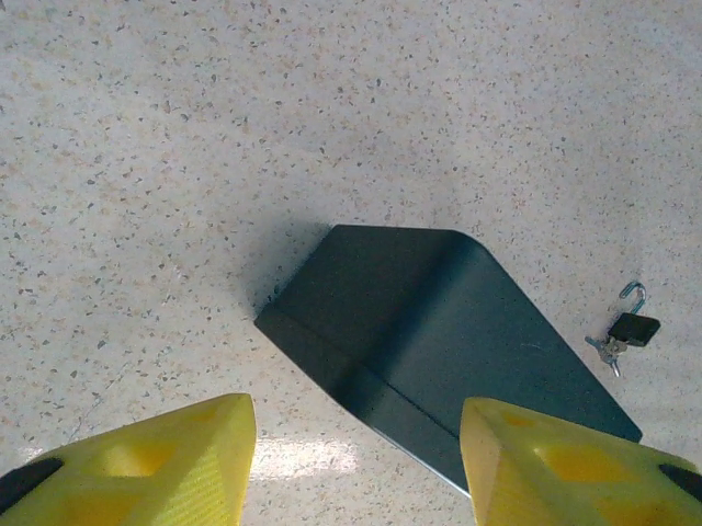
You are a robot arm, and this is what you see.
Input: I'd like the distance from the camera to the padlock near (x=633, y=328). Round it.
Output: approximately 15 inches
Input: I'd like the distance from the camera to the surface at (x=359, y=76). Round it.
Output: approximately 10 inches
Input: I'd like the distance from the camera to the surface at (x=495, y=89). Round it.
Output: approximately 12 inches
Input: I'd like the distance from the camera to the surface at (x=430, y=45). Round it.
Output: approximately 11 inches
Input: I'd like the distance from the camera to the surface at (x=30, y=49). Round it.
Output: approximately 7 inches
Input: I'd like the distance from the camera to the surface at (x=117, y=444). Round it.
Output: approximately 3 inches
